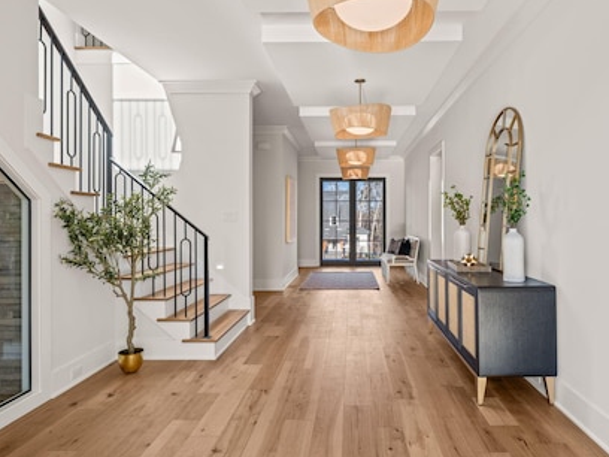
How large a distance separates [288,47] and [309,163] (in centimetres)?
789

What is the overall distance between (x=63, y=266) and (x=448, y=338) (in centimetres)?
301

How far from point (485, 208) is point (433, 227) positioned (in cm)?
340

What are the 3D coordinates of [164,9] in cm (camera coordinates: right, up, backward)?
(-104, 166, -356)

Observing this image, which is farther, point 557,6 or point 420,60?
point 420,60

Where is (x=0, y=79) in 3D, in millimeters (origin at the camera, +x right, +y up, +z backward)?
(-1850, 916, -2996)

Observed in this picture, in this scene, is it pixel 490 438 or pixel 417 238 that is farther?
pixel 417 238

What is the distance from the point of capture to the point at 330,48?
387cm

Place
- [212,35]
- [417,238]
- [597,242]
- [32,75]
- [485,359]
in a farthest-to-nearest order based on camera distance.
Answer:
[417,238], [212,35], [32,75], [485,359], [597,242]

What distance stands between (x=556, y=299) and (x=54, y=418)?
127 inches

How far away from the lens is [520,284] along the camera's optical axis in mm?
2960

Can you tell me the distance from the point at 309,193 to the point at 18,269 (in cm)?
886

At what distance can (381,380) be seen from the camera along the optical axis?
347cm

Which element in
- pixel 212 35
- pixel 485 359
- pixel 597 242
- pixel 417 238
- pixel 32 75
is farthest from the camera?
pixel 417 238

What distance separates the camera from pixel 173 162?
22.6 feet

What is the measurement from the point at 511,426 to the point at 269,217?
5922 millimetres

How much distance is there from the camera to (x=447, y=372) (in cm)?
358

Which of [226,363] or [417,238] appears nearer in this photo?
[226,363]

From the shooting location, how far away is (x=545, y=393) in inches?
118

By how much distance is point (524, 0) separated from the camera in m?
3.01

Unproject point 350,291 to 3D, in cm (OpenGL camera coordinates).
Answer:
(79, -107, -774)

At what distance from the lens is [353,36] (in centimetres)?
230

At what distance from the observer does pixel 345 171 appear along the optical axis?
817 centimetres
